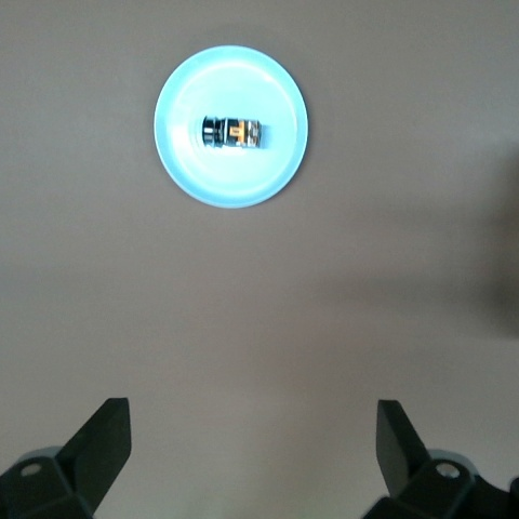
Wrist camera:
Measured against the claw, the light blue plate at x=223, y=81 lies left.
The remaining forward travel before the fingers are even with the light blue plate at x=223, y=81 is 0.358 m.
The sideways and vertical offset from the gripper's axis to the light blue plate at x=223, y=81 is 0.058 m left and 0.250 m up.
